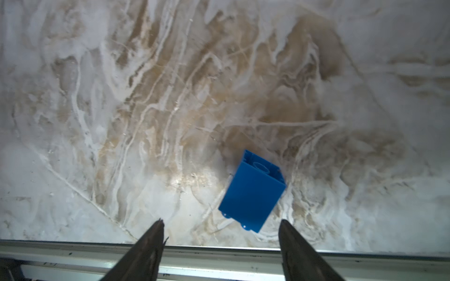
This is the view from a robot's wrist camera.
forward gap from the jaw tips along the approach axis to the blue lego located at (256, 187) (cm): 1.6
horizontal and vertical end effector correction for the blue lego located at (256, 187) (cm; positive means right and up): [2.4, 1.5]
